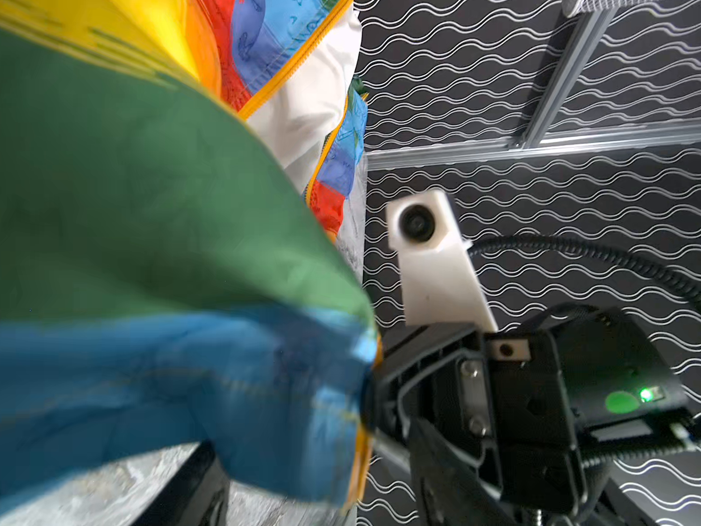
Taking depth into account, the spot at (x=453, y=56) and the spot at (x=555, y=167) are 14.0 in apart.
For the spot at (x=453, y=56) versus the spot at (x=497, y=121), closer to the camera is the spot at (x=453, y=56).
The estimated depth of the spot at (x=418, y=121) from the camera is 27.6 in.
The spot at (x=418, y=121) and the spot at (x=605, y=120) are 14.6 in apart.
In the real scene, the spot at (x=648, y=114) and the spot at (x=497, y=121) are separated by 10.7 in, point to point.
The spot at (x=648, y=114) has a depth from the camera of 25.0 in.
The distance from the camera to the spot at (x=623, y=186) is 26.6 in.
